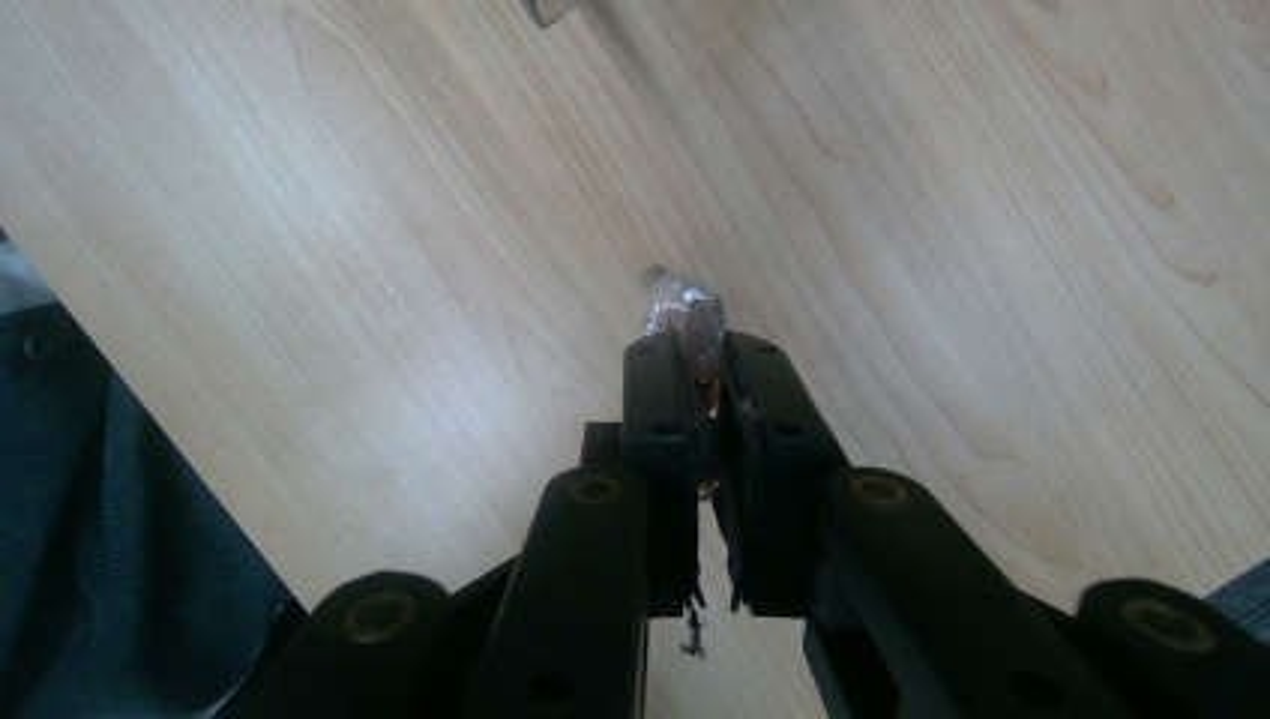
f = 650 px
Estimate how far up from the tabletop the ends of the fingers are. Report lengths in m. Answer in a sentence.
I'd estimate 0.126 m.

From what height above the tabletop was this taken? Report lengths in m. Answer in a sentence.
It's 0.236 m up.

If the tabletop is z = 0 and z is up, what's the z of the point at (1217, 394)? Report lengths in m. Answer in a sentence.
Its height is 0.000 m.

